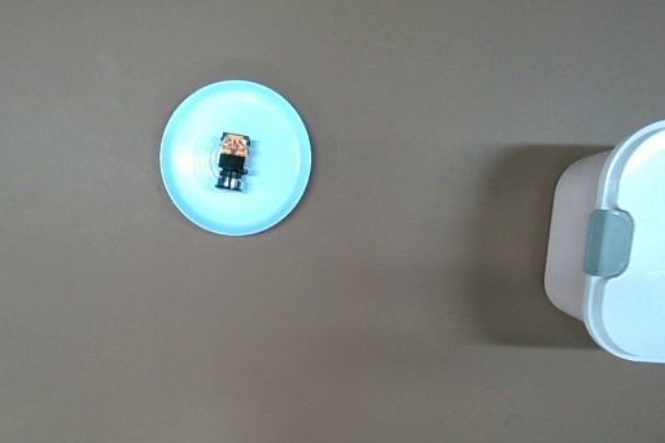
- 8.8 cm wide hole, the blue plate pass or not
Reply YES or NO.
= NO.
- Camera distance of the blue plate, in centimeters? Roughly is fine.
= 63
